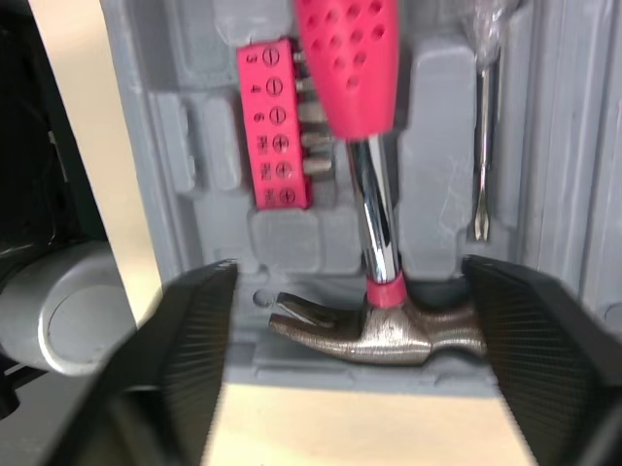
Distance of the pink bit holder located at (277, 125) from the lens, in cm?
11.0
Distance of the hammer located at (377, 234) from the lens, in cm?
11.4
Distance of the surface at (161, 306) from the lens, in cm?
7.1
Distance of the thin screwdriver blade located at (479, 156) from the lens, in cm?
10.5
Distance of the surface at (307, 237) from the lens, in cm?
12.1
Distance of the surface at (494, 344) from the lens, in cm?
8.7
